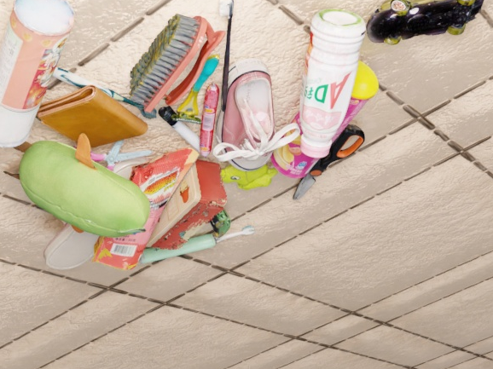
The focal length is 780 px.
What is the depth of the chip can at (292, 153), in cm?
114.1
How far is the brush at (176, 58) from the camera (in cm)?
97.0
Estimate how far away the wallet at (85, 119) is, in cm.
105.1
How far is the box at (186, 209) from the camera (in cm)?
125.7
